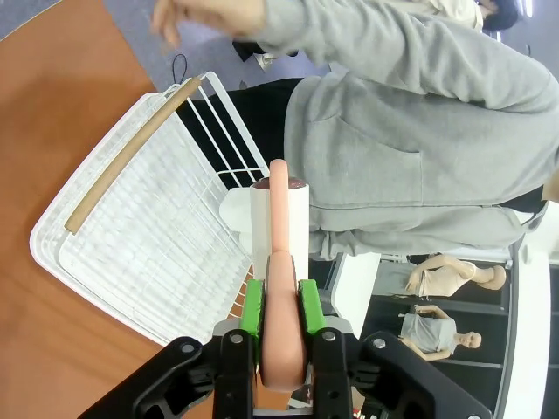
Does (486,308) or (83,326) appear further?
(486,308)

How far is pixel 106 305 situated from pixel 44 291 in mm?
101

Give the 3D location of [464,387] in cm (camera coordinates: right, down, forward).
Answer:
(263.4, 243.4, 345.9)

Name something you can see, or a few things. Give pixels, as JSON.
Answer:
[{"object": "roller", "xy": [279, 219]}]

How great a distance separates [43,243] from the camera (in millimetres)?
320

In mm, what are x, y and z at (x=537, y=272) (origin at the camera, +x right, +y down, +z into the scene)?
(4334, 963, 3951)

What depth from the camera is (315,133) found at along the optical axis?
571mm

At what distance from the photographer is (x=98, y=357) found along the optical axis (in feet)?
1.284

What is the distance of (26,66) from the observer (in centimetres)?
27.1

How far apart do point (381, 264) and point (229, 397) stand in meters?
2.089

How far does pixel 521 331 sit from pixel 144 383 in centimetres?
536.6

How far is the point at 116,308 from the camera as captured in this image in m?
0.425

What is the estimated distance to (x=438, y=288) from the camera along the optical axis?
1818 millimetres

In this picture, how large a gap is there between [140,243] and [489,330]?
16.650 feet

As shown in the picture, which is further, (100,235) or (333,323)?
(100,235)

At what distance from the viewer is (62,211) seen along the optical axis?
0.345 metres

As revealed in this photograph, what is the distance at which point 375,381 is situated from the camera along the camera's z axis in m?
0.095

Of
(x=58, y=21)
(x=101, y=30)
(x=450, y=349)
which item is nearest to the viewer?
(x=58, y=21)
